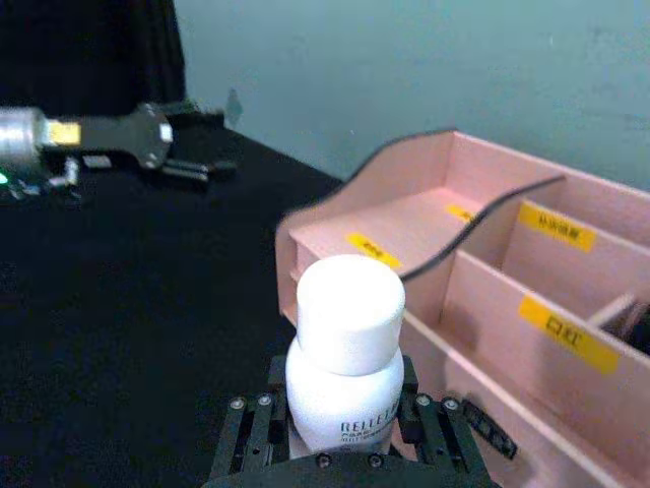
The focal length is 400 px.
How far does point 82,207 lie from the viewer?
1.707 feet

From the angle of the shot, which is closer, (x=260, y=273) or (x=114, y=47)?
(x=260, y=273)

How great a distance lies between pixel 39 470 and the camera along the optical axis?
235 mm

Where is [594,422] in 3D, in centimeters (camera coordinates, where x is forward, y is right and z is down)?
(20.0, 13.7, 9.0)

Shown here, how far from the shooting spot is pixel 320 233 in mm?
308

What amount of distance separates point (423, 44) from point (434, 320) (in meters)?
0.319

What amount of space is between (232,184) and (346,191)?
1.029ft

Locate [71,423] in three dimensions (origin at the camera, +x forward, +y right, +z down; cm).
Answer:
(26.0, -16.5, 11.8)

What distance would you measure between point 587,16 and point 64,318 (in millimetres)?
501

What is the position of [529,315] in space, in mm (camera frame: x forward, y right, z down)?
(216, 112, 39)

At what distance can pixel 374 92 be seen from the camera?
51.5cm

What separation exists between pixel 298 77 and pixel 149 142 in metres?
0.351

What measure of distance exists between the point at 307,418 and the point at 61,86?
3.036ft

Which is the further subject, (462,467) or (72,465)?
(72,465)

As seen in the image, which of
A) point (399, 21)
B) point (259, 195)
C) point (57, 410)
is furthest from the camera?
point (259, 195)

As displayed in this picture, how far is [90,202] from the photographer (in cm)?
53.3

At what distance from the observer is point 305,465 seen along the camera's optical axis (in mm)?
102

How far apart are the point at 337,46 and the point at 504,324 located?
0.446m

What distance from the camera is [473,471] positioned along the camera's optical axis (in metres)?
0.111

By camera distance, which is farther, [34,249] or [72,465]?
[34,249]

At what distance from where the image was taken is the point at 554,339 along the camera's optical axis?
0.206 m

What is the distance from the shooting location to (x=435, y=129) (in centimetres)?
46.3

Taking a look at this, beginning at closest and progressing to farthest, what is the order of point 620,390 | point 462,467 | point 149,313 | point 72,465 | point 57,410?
point 462,467 < point 620,390 < point 72,465 < point 57,410 < point 149,313
